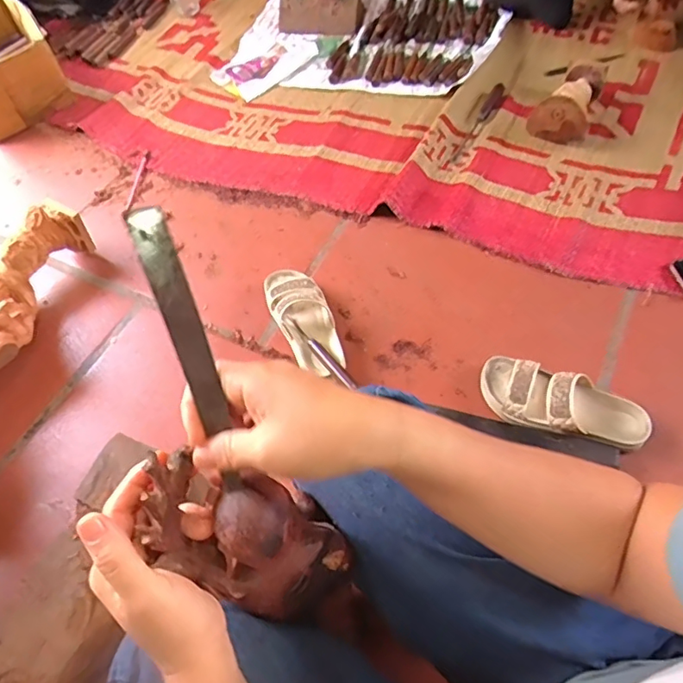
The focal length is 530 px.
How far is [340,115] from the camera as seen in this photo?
1.155 meters

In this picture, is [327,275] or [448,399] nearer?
[448,399]

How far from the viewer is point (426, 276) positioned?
0.924m

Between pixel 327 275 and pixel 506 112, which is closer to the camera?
pixel 327 275

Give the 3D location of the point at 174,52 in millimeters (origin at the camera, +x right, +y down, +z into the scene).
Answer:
(-430, -745, 1363)

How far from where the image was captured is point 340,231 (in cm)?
99.0

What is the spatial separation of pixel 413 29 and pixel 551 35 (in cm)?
32.1

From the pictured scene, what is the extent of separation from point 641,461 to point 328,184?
2.367 feet

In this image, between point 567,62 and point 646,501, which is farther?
point 567,62

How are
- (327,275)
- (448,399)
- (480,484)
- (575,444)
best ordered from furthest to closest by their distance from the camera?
(327,275), (448,399), (575,444), (480,484)

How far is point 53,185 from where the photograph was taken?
3.728ft

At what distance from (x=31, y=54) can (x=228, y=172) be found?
0.525 meters

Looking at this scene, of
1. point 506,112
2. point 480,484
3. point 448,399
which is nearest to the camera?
point 480,484

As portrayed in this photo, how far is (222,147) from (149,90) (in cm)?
29.7

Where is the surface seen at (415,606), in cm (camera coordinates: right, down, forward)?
(5.7, 20.6, 41.1)

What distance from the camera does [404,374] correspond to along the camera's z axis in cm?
81.7

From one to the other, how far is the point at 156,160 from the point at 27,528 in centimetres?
76.1

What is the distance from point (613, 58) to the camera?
3.843 ft

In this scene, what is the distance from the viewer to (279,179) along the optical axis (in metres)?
1.065

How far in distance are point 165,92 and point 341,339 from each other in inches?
32.78

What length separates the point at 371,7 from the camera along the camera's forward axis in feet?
4.559

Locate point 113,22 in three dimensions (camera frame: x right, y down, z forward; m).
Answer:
(-0.625, -0.873, 1.450)

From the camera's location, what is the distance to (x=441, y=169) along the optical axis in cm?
105.9
